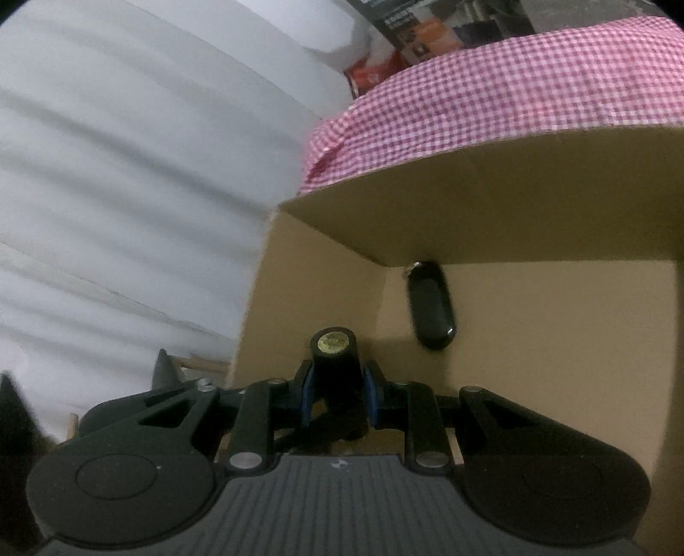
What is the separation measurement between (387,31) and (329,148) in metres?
0.689

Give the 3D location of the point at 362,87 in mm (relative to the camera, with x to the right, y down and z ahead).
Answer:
(80, -746, 999)

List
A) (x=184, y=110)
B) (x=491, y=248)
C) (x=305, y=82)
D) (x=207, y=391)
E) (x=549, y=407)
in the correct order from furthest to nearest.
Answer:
(x=305, y=82) → (x=184, y=110) → (x=491, y=248) → (x=549, y=407) → (x=207, y=391)

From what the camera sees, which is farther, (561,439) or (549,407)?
(549,407)

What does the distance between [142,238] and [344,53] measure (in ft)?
3.402

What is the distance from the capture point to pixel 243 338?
0.172 meters

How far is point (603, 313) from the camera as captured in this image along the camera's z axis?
132mm

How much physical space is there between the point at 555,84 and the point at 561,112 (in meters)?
0.026

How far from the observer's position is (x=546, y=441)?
55 mm

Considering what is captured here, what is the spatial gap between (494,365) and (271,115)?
3.933ft

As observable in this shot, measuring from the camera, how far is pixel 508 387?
160 millimetres

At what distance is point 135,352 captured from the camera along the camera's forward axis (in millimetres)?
846

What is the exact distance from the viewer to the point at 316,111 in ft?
4.001

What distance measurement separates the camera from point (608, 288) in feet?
0.433

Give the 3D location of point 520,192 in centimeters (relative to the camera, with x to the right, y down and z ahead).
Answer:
(7.6, -4.2, 11.5)

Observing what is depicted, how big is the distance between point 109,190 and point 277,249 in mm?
915

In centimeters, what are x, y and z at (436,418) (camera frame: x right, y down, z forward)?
(2.4, 3.2, 7.4)

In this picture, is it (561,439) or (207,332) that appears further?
(207,332)

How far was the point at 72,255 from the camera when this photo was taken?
0.685 metres

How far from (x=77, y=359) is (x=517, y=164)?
1087mm

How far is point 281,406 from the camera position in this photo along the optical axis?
9.0 centimetres

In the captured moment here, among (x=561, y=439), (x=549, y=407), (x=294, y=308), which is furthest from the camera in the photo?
(x=294, y=308)

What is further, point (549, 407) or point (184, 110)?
point (184, 110)
